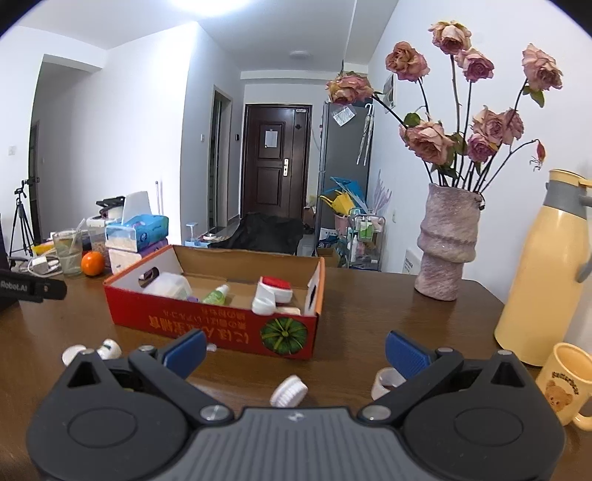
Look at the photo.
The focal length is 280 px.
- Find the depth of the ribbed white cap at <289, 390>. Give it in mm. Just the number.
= 249
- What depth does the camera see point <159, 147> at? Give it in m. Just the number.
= 2.478
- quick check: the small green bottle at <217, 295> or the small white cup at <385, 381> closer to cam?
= small white cup
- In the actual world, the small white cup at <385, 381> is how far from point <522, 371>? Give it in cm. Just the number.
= 25.2
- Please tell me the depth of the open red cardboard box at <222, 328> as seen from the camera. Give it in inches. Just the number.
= 13.4
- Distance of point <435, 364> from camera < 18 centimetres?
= Yes
